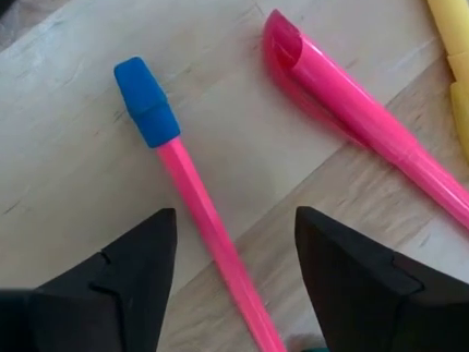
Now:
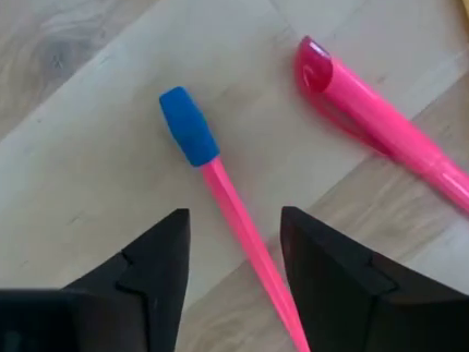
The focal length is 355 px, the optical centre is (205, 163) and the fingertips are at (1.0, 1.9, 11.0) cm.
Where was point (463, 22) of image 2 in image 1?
[425, 14]
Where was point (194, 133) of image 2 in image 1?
[153, 107]
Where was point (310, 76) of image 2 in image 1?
[279, 53]
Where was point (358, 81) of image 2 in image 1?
[329, 60]
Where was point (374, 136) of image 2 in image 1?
[348, 122]
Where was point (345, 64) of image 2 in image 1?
[315, 43]
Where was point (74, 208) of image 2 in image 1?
[6, 199]
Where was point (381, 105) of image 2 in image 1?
[354, 87]
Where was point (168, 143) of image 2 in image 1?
[122, 123]
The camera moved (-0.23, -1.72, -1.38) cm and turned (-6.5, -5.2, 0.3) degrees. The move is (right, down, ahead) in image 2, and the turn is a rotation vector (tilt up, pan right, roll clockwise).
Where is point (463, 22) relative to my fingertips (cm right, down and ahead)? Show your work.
Same point in image 1: (425, 14)
Lens distortion: small
Without the rotation = (425, 14) rotated by (6.5, 5.2, -0.3) degrees = (487, -50)
Parallax in y = -50 - 22 = -72 px
Pixels from centre = -50 - 163 = -213 px
Depth = (focal length * move down - pixels from centre * move ahead) / parallax = (355 * (-1.72) - (-213) * (-1.38)) / (-72) = (-610.6 - 293.94) / (-72) = -904.54 / (-72) = 12.6 cm
Right of the camera ≈ 9.3 cm
Down from the camera ≈ -5.1 cm
Offset = (right, down, depth) - fingertips = (9.3, -5.1, 12.6) - (1.0, 1.9, 11.0) = (8.3, -7.0, 1.6) cm
Between the fingers? no
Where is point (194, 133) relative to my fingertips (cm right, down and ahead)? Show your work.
Same point in image 1: (153, 107)
Lens distortion: small
Without the rotation = (153, 107) rotated by (6.5, 5.2, -0.3) degrees = (184, 66)
Parallax in y = 66 - 133 = -67 px
Pixels from centre = 66 - 163 = -97 px
Depth = (focal length * move down - pixels from centre * move ahead) / parallax = (355 * (-1.72) - (-97) * (-1.38)) / (-67) = (-610.6 - 133.86) / (-67) = -744.46 / (-67) = 11.1 cm
Right of the camera = (x - centre x) * depth / focal length = (194 - 205) * 11.1 / 355 = -0.3 cm
Down from the camera = (y - centre y) * depth / focal length = (133 - 163) * 11.1 / 355 = -0.9 cm
Offset = (right, down, depth) - fingertips = (-0.3, -0.9, 11.1) - (1.0, 1.9, 11.0) = (-1.3, -2.8, 0.1) cm
Between the fingers? no
